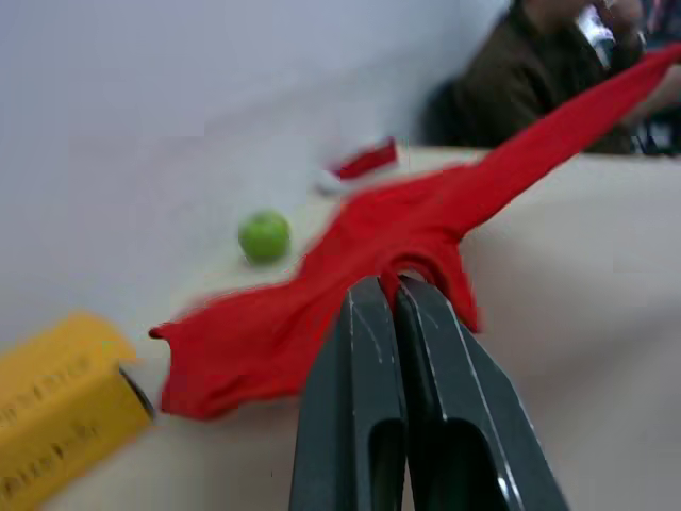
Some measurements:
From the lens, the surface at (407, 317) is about 8 centimeters away.
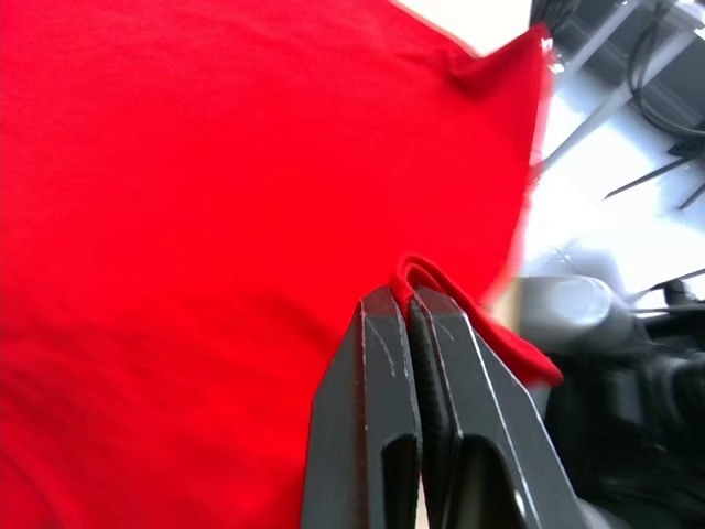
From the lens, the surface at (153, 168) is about 20 centimeters away.
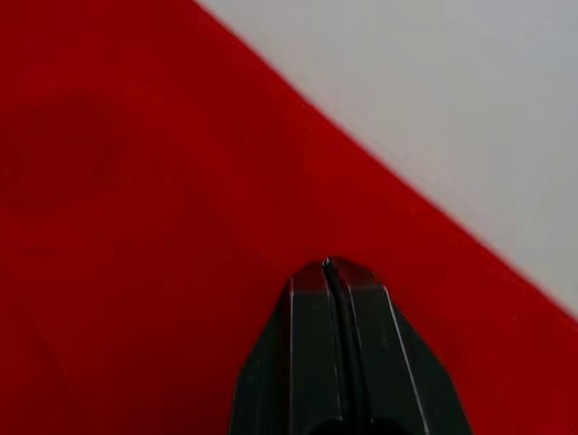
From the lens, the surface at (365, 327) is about 7 centimeters away.
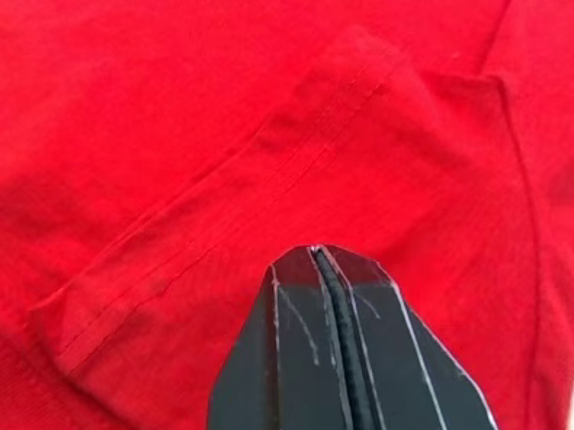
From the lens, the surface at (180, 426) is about 10 centimeters away.
